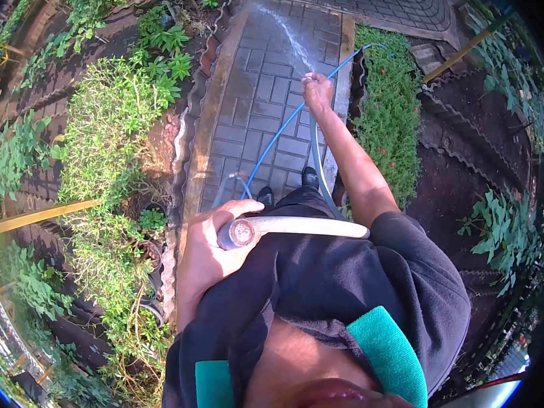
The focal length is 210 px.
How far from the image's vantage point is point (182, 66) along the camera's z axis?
3.038 feet

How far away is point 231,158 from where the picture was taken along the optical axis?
49.97 inches

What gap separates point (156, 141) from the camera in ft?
3.915

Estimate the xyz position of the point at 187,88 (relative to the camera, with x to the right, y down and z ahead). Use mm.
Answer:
(-534, -747, 1112)

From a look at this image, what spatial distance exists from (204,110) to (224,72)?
0.302m

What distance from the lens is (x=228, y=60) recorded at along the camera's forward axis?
3.760 feet

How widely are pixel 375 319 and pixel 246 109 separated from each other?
1305mm

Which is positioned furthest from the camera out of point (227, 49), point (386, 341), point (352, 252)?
point (227, 49)

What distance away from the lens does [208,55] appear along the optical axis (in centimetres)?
104.9

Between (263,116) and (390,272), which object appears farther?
(263,116)

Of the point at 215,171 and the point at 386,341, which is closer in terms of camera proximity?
the point at 386,341

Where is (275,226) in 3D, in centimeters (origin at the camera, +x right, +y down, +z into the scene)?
(0.4, 2.3, 21.7)

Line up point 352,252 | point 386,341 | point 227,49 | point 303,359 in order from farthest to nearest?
1. point 227,49
2. point 352,252
3. point 303,359
4. point 386,341

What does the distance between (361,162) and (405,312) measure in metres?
0.279

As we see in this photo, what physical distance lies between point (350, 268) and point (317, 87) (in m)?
0.392

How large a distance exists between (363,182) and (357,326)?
271 mm

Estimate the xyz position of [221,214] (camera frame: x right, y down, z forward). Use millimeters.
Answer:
(-52, 11, 213)

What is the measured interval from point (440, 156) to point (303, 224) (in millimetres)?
1671

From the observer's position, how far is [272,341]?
15.9 cm

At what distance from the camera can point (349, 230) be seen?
0.233m

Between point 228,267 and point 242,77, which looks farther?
point 242,77

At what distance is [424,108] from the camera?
50.77 inches

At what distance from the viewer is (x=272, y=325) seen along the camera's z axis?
0.169 meters
